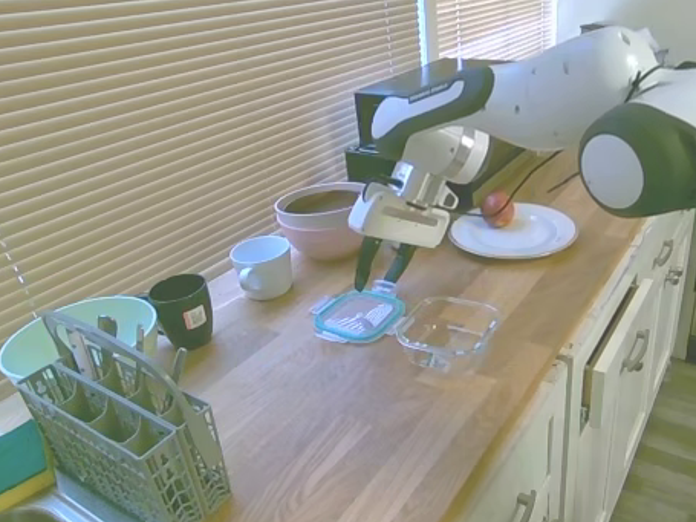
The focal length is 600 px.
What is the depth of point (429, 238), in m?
1.046
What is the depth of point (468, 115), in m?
0.714
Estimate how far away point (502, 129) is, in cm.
70.8
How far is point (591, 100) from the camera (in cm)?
61.5
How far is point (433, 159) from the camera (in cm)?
85.2
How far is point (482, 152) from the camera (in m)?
0.871
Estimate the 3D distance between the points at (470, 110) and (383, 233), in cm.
31.7
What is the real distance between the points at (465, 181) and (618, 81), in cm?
34.1
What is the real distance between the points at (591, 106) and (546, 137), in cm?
7.4
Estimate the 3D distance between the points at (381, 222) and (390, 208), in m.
0.027
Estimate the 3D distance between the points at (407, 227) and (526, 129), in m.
0.360
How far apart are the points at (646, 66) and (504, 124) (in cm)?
17.2
